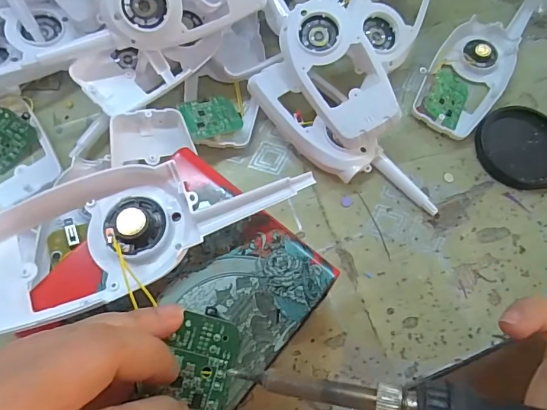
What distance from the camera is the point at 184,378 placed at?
0.19 m

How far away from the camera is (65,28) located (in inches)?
13.00

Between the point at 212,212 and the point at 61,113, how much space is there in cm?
20.6

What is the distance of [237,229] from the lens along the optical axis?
0.21m

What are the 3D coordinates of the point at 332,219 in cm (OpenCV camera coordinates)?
(4.3, 1.0, 31.1)

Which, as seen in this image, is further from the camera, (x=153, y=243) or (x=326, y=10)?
(x=326, y=10)

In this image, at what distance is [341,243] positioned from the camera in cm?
30.6

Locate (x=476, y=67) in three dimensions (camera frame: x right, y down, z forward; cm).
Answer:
(16.9, -11.5, 34.2)

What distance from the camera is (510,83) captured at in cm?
34.1

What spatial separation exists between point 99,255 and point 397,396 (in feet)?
0.47

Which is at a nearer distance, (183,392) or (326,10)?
(183,392)

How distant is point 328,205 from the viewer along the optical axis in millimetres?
314

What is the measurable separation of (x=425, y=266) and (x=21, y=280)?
0.790ft

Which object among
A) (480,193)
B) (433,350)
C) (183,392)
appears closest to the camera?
(183,392)

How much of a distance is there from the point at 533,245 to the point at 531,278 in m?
0.02

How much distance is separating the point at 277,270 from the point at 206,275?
1.33 inches

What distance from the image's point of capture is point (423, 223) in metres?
0.31

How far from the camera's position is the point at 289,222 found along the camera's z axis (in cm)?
31.3

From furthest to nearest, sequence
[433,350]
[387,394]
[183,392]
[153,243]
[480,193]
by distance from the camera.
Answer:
[480,193] > [433,350] > [153,243] > [183,392] > [387,394]

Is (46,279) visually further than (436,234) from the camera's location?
No

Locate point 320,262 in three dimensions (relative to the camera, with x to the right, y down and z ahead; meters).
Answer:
(0.023, 0.028, 0.209)

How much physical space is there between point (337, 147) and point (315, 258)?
0.12m

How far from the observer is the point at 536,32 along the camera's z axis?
1.184 feet
